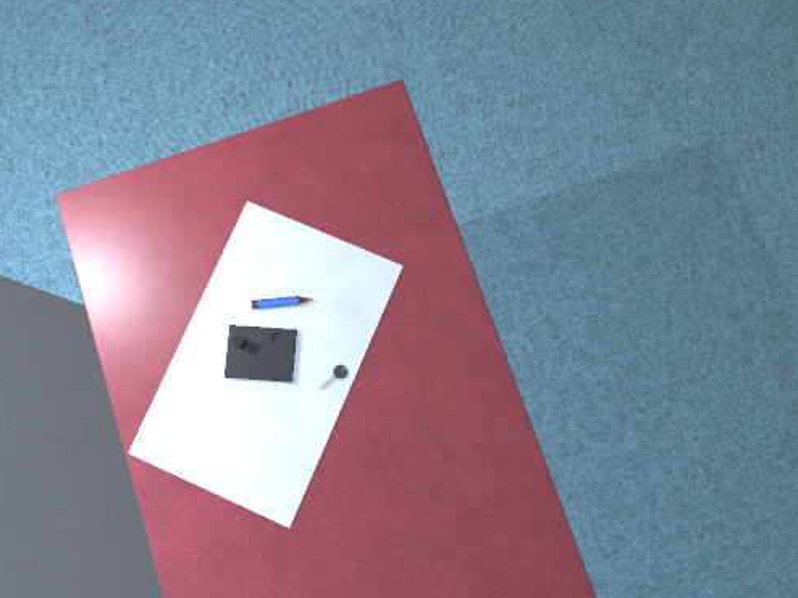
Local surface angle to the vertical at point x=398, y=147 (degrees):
90
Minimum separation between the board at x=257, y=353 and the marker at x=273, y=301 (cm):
2.7
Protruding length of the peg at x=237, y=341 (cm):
2.5
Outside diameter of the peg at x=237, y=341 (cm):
1.8
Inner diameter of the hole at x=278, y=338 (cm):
2.1
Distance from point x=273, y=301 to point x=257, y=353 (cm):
8.4
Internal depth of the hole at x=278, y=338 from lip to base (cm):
0.5
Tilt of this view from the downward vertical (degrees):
10
